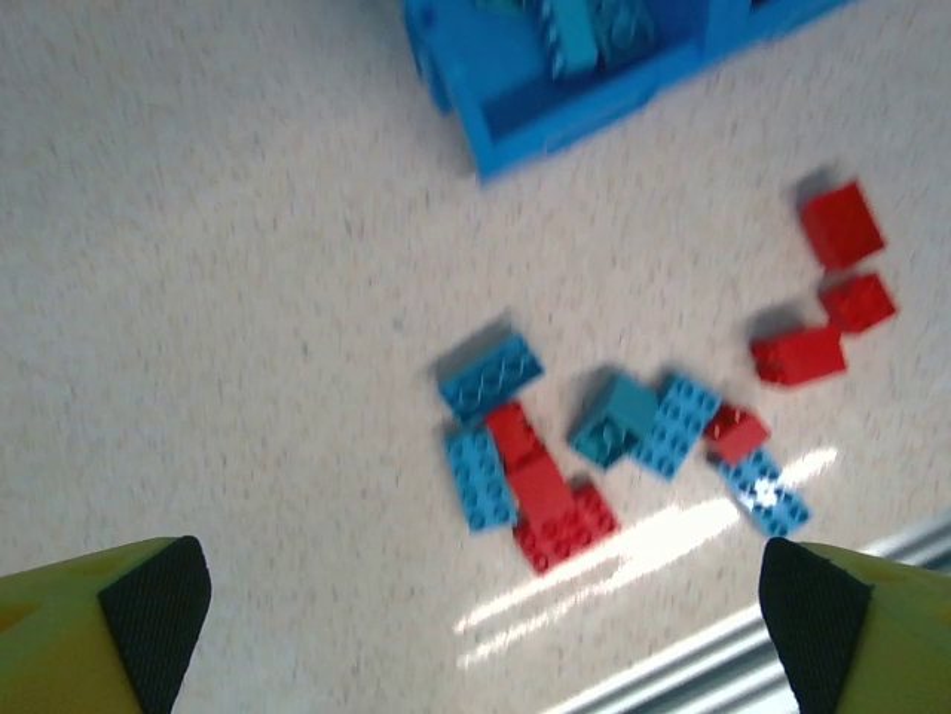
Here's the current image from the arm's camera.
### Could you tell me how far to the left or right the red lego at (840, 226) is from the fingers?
right: 0.219 m

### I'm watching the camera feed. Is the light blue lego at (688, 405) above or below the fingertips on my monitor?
above

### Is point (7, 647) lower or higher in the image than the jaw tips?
lower

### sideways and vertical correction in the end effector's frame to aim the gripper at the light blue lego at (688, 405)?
right: 0.129 m and down: 0.121 m

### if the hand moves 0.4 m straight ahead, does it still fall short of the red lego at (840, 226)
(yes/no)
no

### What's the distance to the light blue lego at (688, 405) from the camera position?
around 0.365 m

